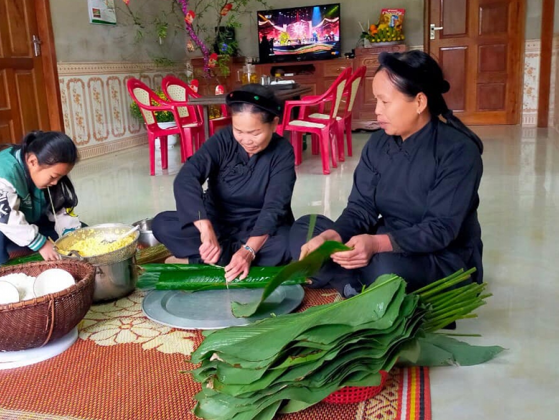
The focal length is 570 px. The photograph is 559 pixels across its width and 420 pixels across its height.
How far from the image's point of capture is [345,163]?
17.0 ft

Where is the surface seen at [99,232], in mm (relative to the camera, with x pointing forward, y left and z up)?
(2219, 708, -90)

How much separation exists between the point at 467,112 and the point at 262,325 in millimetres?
6644

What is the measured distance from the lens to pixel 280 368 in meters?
1.29

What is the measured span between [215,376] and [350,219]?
0.84 metres

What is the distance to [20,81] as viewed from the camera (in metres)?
5.13

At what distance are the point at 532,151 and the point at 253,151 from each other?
396cm

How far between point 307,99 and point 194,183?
2.83 metres

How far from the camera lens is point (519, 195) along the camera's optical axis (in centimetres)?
366

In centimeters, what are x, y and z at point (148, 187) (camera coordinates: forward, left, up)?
(439, 102, 18)

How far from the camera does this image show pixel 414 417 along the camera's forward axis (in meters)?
1.38

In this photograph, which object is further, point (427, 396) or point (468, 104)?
point (468, 104)

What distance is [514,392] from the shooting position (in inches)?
58.6

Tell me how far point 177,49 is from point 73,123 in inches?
99.5

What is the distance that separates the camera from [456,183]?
1.76m

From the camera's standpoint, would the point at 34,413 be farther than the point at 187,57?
No

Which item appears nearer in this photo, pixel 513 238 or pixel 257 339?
pixel 257 339

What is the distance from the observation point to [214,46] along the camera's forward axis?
7.24 meters

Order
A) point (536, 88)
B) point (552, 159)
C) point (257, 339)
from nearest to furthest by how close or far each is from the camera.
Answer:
point (257, 339)
point (552, 159)
point (536, 88)

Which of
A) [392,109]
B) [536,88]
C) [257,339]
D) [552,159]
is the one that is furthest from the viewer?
[536,88]

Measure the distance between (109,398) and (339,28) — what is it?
21.6ft

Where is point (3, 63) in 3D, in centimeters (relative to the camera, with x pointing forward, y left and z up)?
(489, 242, 128)

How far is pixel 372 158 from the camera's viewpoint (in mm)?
2015
